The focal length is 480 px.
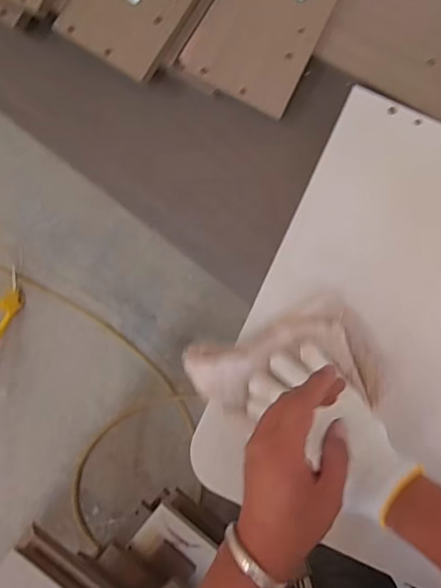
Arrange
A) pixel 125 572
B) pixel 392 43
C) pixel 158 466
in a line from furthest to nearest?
1. pixel 158 466
2. pixel 125 572
3. pixel 392 43

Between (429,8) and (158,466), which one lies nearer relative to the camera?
(429,8)

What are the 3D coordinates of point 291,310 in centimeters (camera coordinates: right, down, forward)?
(8.1, 1.8, 53.5)

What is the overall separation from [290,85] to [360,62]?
8.9 cm

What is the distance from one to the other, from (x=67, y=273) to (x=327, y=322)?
0.929 meters

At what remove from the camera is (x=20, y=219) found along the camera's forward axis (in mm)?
1295

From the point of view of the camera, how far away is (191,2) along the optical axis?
0.538m

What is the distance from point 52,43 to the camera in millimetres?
603

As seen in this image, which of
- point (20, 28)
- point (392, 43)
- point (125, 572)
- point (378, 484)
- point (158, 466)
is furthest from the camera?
point (158, 466)

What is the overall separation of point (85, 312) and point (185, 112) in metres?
0.814

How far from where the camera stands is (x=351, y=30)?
0.531 meters

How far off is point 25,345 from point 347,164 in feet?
3.443

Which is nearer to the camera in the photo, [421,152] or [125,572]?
[421,152]

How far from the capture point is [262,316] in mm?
545

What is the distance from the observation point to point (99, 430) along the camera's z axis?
129.8 cm

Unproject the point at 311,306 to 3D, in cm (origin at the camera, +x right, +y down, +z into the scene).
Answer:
(10.3, 1.3, 53.3)

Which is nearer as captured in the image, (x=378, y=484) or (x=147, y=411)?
(x=378, y=484)

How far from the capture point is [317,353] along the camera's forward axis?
52.2 centimetres

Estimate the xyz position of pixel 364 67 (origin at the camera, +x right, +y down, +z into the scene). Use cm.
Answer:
(17.0, -26.8, 53.7)

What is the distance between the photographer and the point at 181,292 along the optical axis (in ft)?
4.126

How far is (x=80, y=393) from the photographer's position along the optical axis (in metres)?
1.304

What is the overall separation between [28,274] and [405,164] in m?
1.054

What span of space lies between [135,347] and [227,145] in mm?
792
